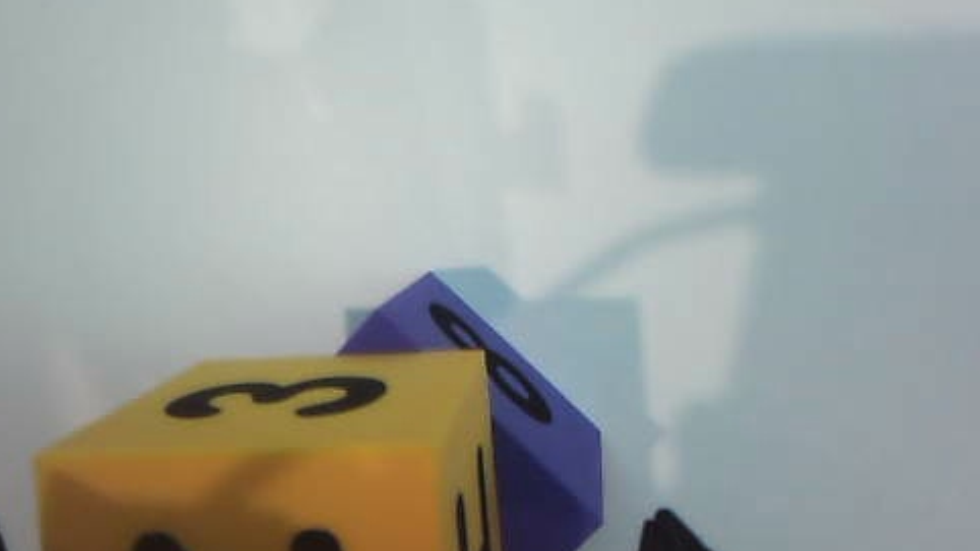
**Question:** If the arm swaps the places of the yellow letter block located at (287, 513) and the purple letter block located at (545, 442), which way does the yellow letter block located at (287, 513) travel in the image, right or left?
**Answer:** Right.

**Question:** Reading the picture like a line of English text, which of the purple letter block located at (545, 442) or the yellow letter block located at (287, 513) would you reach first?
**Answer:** The yellow letter block.

